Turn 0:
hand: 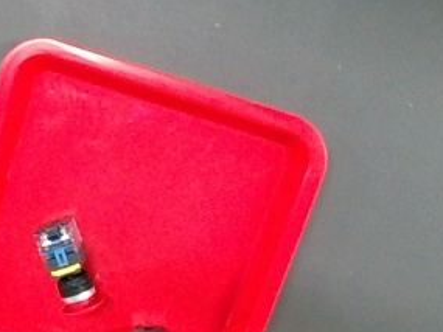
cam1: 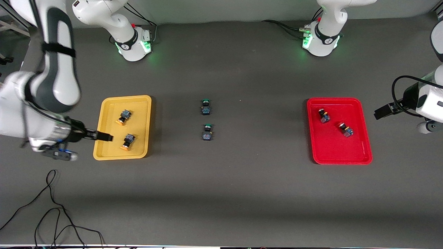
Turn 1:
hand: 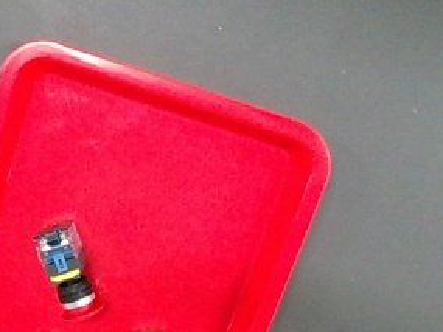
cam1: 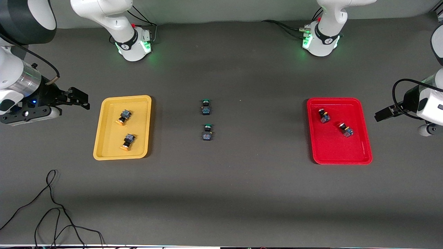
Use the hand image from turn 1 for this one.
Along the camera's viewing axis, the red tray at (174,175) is 0.496 m out.
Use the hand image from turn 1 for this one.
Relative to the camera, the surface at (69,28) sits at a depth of 0.474 m.
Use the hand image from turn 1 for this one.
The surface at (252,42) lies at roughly 0.494 m from the camera.
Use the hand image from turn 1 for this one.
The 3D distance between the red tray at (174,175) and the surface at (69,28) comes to 0.144 m.
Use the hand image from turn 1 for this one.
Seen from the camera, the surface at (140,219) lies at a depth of 0.497 m.
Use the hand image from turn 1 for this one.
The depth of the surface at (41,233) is 0.486 m.
